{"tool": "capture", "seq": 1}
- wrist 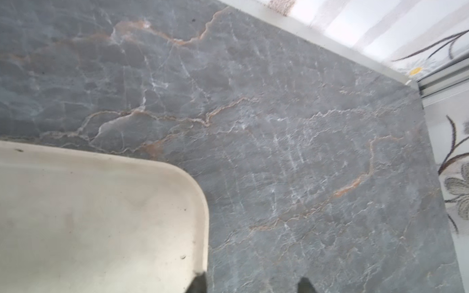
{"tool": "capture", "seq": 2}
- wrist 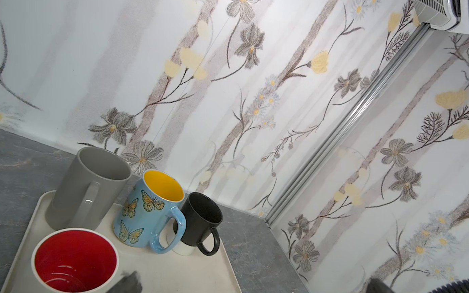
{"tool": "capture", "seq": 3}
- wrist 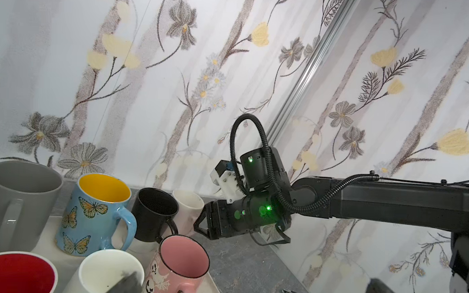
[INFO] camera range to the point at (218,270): 546 millimetres
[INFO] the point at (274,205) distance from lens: 362 millimetres
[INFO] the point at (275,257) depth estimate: 739 millimetres
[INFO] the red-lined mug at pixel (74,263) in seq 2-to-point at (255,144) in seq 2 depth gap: 504 millimetres
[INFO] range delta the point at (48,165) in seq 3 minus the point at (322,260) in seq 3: -161 millimetres
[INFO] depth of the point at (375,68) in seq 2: 857 millimetres
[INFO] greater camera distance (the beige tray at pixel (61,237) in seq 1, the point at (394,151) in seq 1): the point at (394,151) in seq 1
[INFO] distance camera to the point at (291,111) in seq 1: 234 millimetres
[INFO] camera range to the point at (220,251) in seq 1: 162 millimetres
